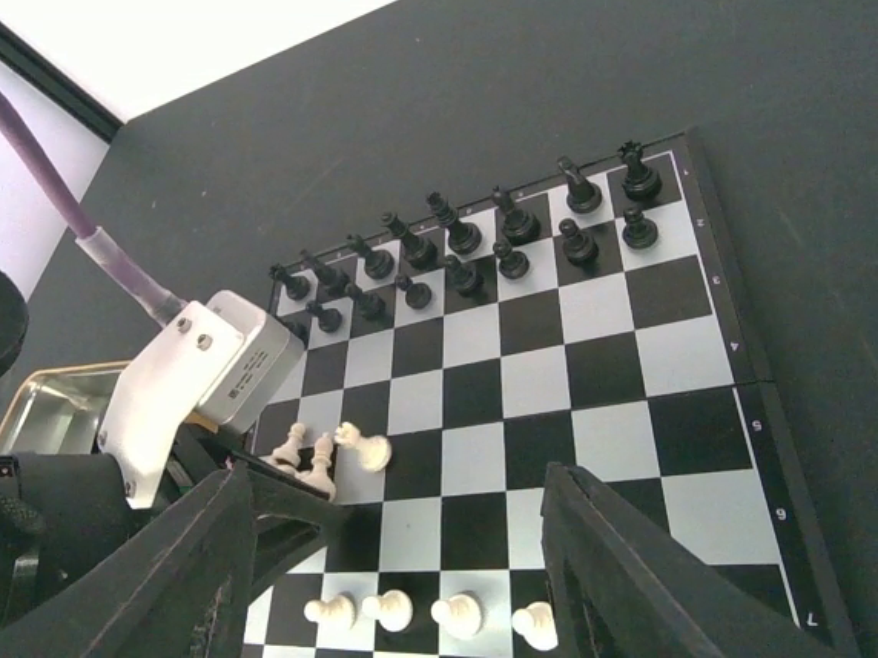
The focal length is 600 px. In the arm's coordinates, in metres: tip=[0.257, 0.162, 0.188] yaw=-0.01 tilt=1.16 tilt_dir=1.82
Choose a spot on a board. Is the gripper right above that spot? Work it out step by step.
Board: at (620, 367)
Going straight down, the gripper lands at: (649, 630)
Gap right in the image ≈ 0.015 m (as if seen from straight overhead; perspective puts the point's pixel left of the landing spot)
Gap up in the image ≈ 0.097 m
Image right, in the arm's axes = (cos(yaw), sin(yaw)) = (cos(-0.01), sin(-0.01)) = (1.000, -0.010)
Image up, in the arm's axes = (-sin(yaw), cos(yaw)) = (0.010, 1.000)
Move = gap right * image right + gap up * image up = 0.015 * (1.000, -0.010) + 0.097 * (0.010, 1.000) = (0.016, 0.097) m
New position = tip + move = (0.257, 0.162) + (0.016, 0.097) = (0.273, 0.259) m
Distance to move = sqrt(0.016^2 + 0.097^2) = 0.098 m
Lined up (within 0.02 m)? 0.098 >= 0.02, so no
